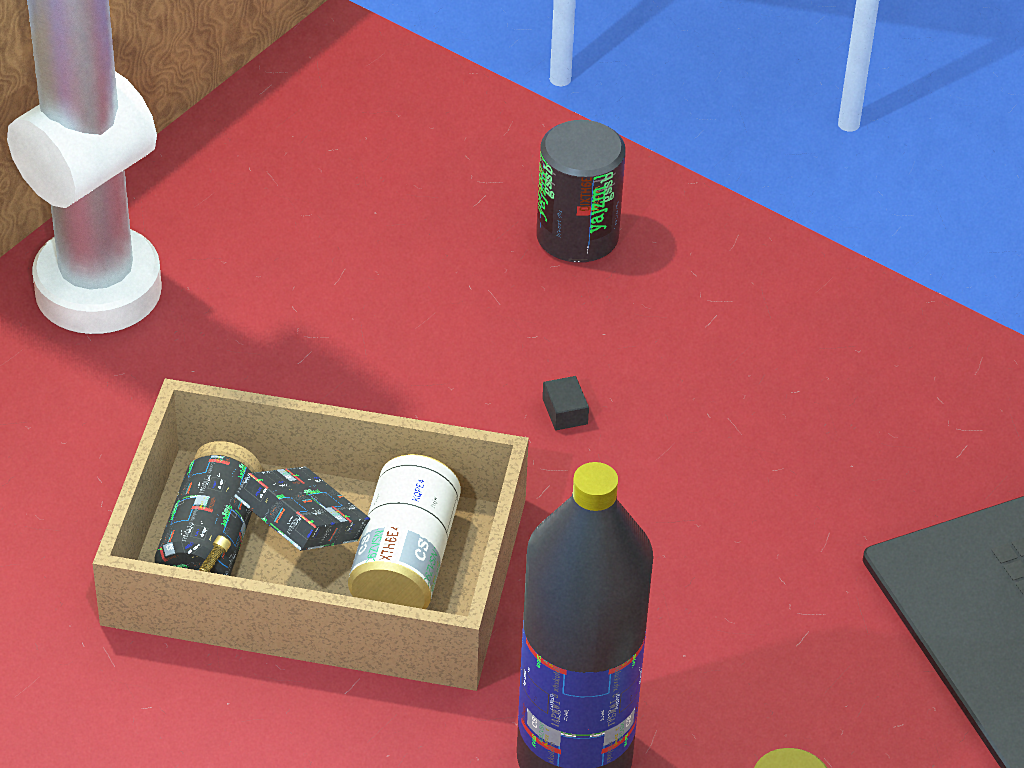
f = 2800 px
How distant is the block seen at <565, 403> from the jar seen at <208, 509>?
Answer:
around 1 ft
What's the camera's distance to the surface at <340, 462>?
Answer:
around 8 ft
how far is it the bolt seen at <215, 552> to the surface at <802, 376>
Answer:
around 2 ft
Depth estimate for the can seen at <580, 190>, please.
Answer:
around 8 ft
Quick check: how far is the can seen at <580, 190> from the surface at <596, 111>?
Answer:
around 4 ft
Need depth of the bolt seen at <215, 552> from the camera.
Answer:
around 7 ft
